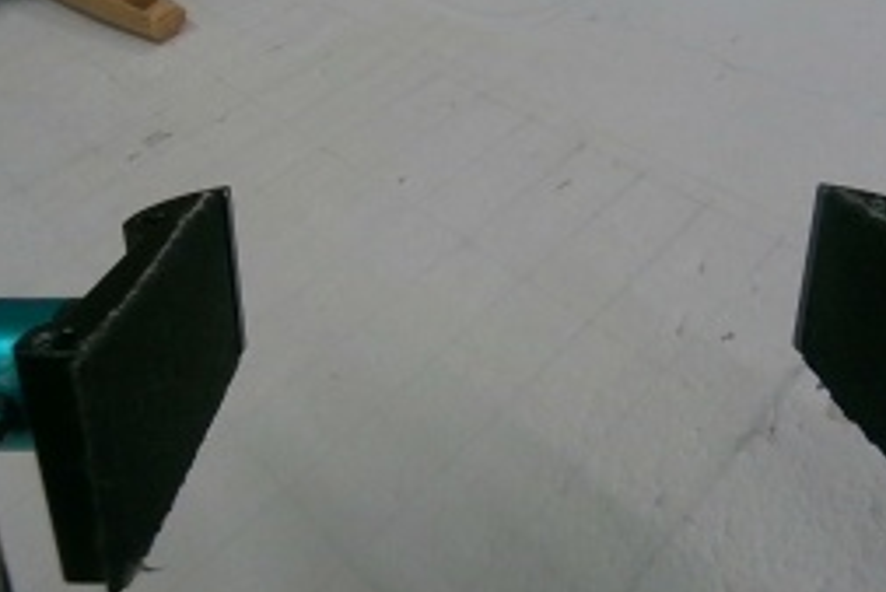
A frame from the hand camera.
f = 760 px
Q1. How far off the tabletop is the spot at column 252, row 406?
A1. It's 0 millimeters up.

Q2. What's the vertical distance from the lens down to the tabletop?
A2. It's 140 millimeters up.

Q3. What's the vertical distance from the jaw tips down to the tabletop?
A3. The drop is 57 millimeters.

